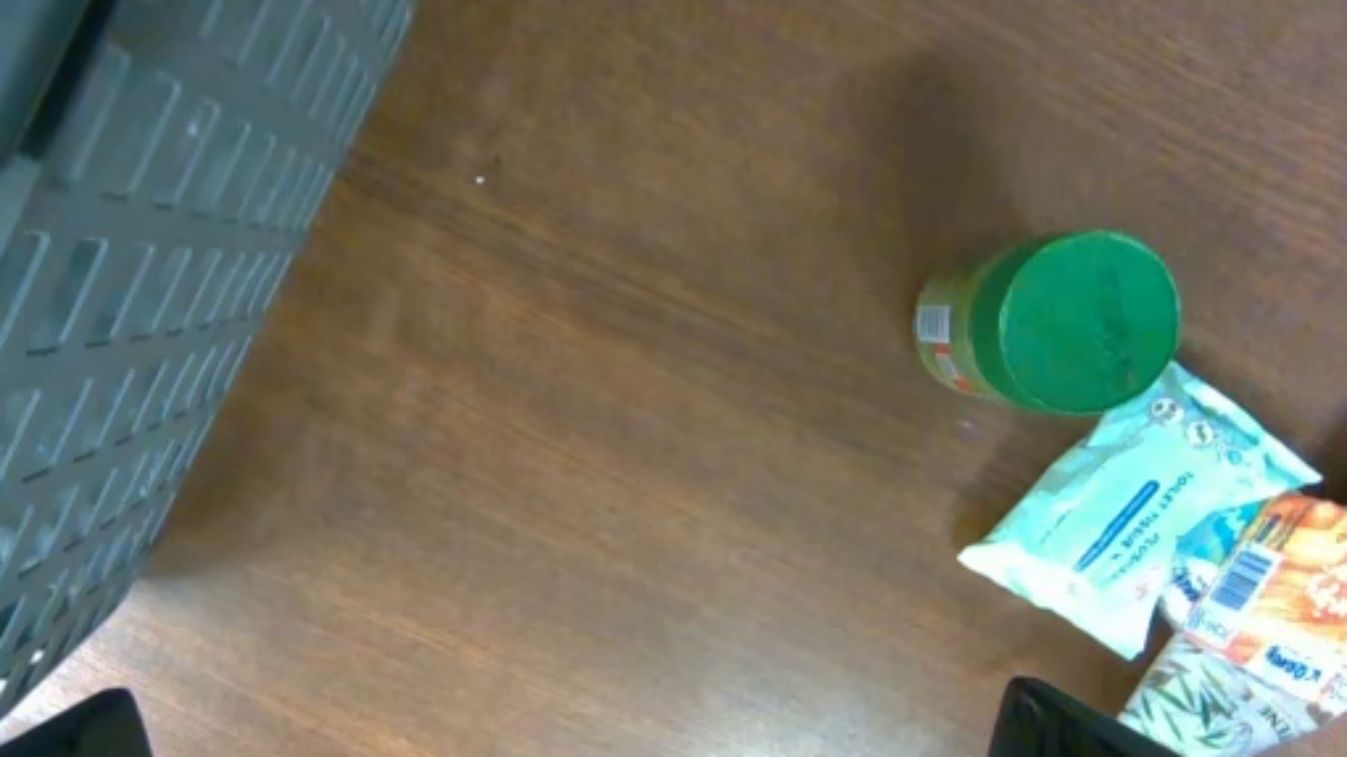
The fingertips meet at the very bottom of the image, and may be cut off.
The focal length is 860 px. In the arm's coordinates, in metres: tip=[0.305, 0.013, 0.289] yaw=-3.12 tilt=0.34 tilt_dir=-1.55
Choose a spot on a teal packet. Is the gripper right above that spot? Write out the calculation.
Teal packet: at (1174, 462)
Where the gripper would land: (574, 430)
Error right in the image ≈ 0.245 m
Error up in the image ≈ -0.005 m
Image right, in the arm's axes = (cos(yaw), sin(yaw)) = (cos(-3.12), sin(-3.12)) = (-1.000, -0.022)
Image up, in the arm's axes = (-sin(yaw), cos(yaw)) = (0.022, -1.000)
Move = error right × image right + error up × image up = 0.245 × (-1.000, -0.022) + (-0.005) × (0.022, -1.000) = (-0.245, 0.000) m
Goal = tip + move = (0.305, 0.013) + (-0.245, 0.000) = (0.060, 0.013) m
Length of the move = √((-0.245)² + 0.000²) = 0.245 m
Lined up (within 0.02 m)? 0.245 ≥ 0.02, so no
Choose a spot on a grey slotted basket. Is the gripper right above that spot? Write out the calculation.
Grey slotted basket: at (67, 291)
Where the gripper would land: (574, 430)
Error right in the image ≈ -0.106 m
Error up in the image ≈ 0.051 m
Image right, in the arm's axes = (cos(yaw), sin(yaw)) = (cos(-3.12), sin(-3.12)) = (-1.000, -0.022)
Image up, in the arm's axes = (-sin(yaw), cos(yaw)) = (0.022, -1.000)
Move = error right × image right + error up × image up = -0.106 × (-1.000, -0.022) + 0.051 × (0.022, -1.000) = (0.107, -0.049) m
Goal = tip + move = (0.305, 0.013) + (0.107, -0.049) = (0.412, -0.036) m
Length of the move = √(0.107² + (-0.049)²) = 0.118 m
Lined up (within 0.02 m)? 0.118 ≥ 0.02, so no
